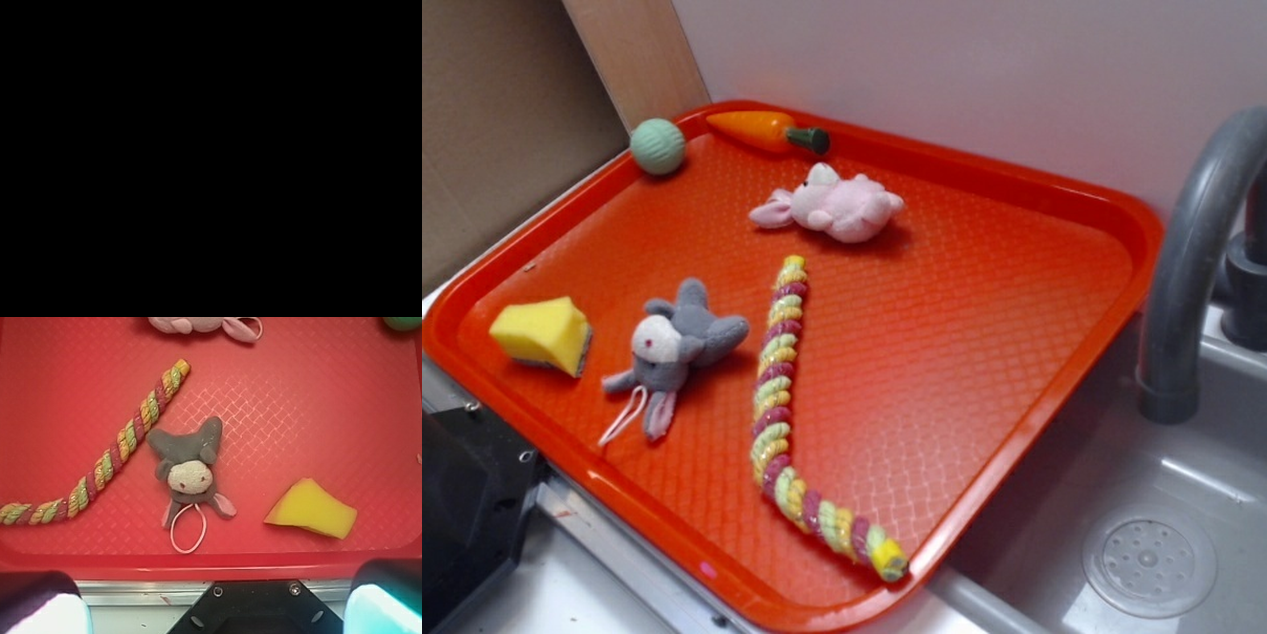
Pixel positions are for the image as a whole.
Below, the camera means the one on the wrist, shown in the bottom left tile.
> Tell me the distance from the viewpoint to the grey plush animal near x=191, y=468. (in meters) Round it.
0.27 m
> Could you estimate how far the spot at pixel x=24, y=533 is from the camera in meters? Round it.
0.31 m
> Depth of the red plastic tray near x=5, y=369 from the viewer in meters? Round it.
0.32 m
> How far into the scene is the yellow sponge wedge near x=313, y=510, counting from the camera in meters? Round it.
0.27 m
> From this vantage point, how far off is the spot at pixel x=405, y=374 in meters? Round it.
0.31 m
